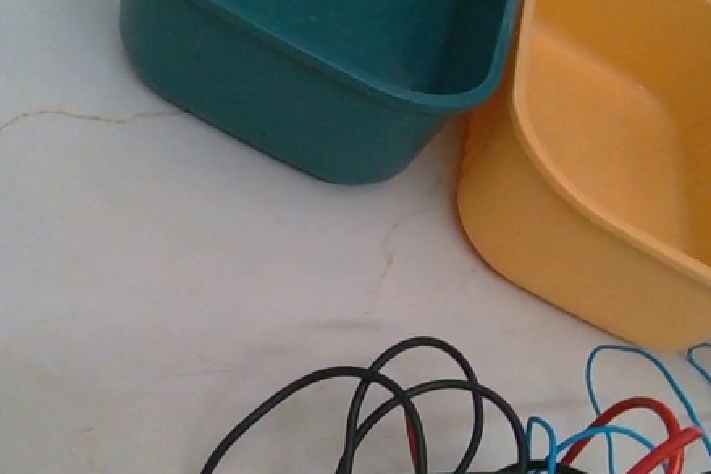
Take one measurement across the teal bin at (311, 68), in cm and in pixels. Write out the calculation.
Actual size ≈ 15.3 cm
Edges: (130, 58), (504, 58)
Apparent size = 504 − 130 = 374 px
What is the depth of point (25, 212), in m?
0.223
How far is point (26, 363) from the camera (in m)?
0.199
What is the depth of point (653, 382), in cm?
29.5
